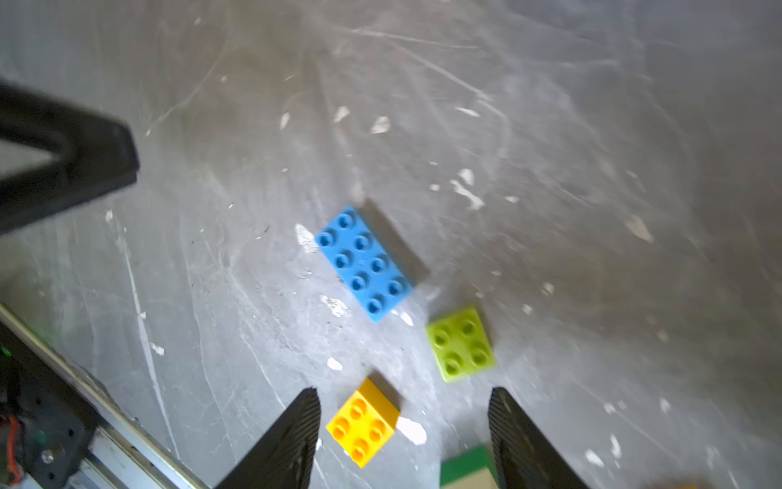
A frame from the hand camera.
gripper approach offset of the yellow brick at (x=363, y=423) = 4 centimeters.
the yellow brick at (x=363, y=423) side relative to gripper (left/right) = Left.
